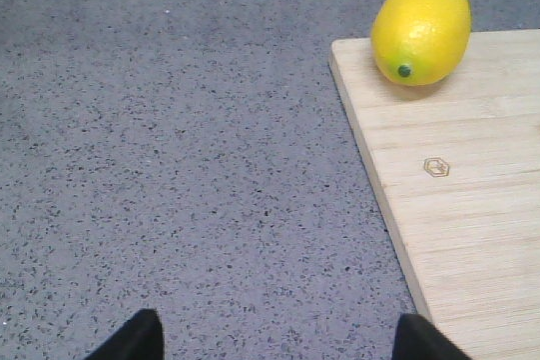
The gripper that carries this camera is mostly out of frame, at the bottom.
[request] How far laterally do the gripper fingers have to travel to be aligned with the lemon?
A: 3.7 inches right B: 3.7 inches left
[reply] A: 3.7 inches right
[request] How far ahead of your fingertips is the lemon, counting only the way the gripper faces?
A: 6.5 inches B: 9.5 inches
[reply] B: 9.5 inches
